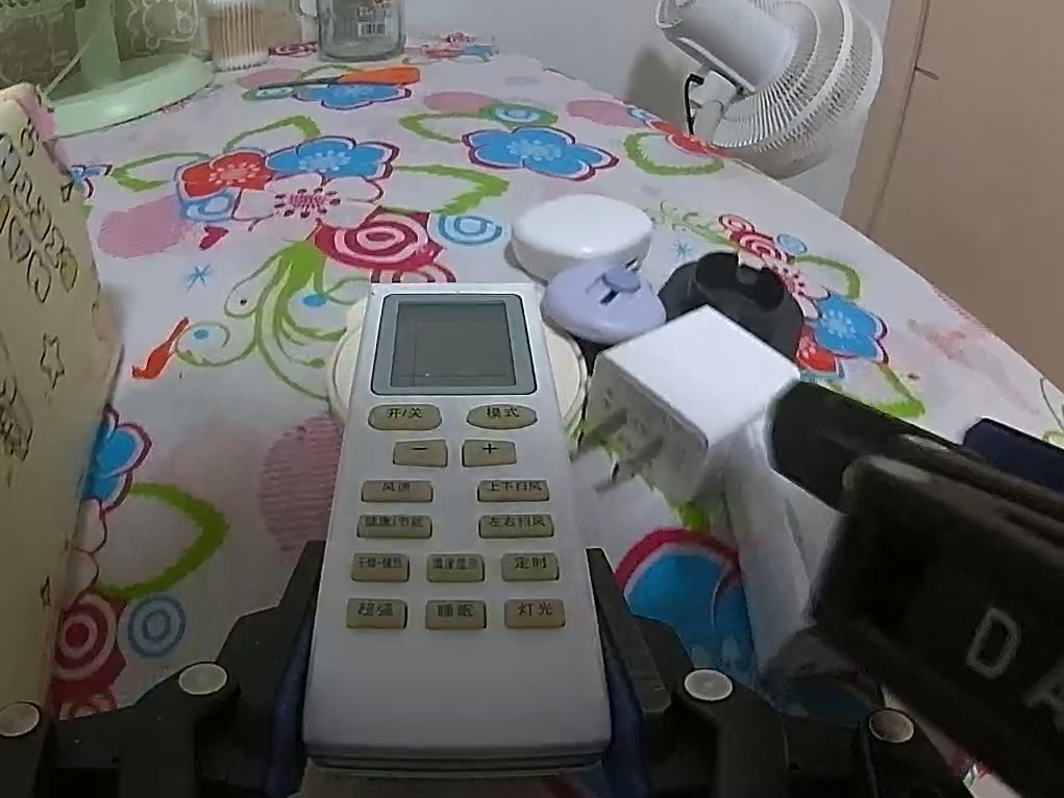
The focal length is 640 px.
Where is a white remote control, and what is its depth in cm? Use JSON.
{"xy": [455, 655], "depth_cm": 8.8}
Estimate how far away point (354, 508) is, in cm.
10.9
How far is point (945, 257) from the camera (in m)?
0.919
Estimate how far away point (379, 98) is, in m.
0.413
